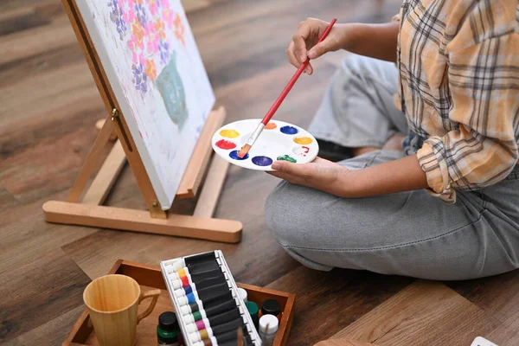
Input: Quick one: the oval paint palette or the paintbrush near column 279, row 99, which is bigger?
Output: the paintbrush
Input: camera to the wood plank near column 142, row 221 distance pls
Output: 150 cm
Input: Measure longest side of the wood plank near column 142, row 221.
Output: 34 cm
